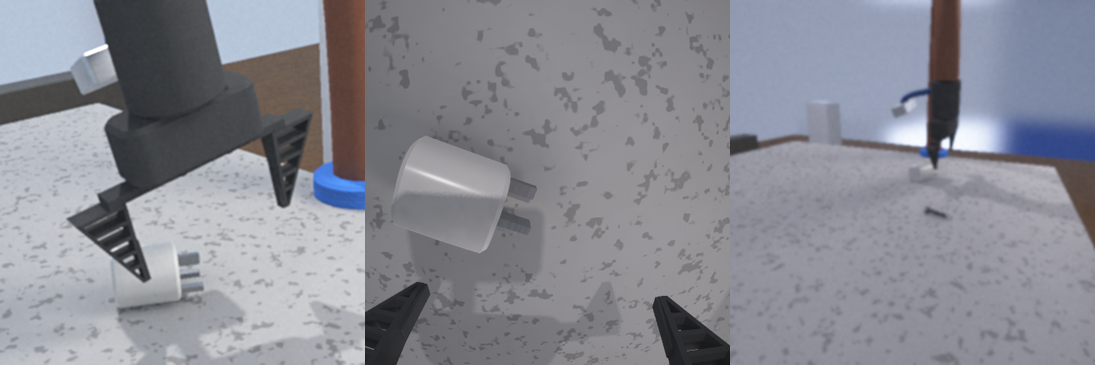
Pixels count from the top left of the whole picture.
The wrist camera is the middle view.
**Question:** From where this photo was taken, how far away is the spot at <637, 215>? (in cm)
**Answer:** Around 17.5 centimeters

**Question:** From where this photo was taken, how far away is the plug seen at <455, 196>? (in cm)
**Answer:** Around 11.6 centimeters

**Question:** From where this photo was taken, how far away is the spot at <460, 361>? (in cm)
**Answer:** Around 20.4 centimeters

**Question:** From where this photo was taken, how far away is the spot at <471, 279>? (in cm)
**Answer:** Around 17.6 centimeters

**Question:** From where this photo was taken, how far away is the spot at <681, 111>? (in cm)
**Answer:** Around 15.5 centimeters

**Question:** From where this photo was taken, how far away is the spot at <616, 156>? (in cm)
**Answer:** Around 16.0 centimeters

